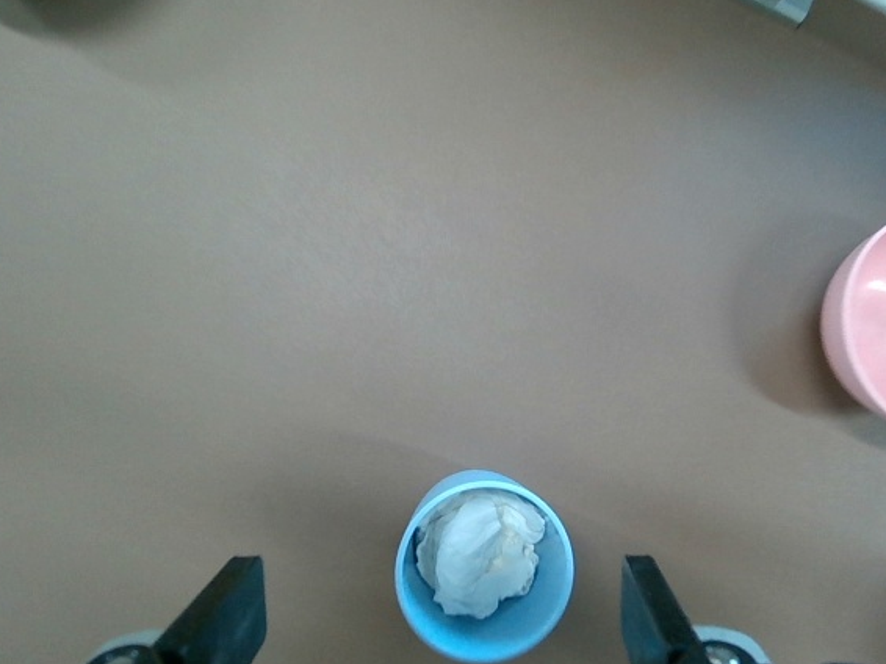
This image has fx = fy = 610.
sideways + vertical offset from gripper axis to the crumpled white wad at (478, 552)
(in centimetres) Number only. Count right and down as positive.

[0.8, 5.6]

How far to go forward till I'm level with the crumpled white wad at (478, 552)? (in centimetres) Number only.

13.4

